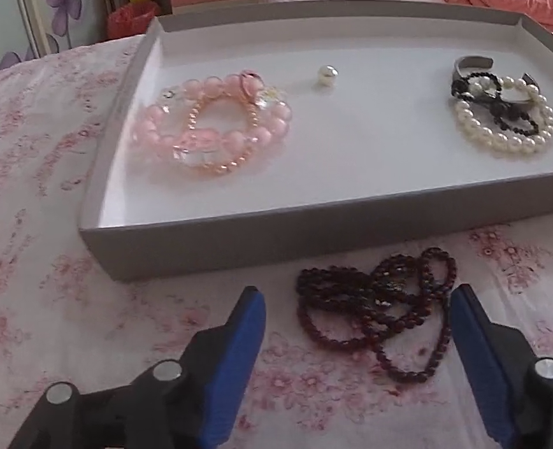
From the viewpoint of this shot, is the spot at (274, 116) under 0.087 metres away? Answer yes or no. No.
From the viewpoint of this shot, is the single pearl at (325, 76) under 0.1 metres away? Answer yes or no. No.
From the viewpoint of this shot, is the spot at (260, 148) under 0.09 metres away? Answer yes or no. No.
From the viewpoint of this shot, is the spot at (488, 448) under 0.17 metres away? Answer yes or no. Yes.
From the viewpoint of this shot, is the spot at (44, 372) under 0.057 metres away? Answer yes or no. No.
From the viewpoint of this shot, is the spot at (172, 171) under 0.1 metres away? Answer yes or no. No.
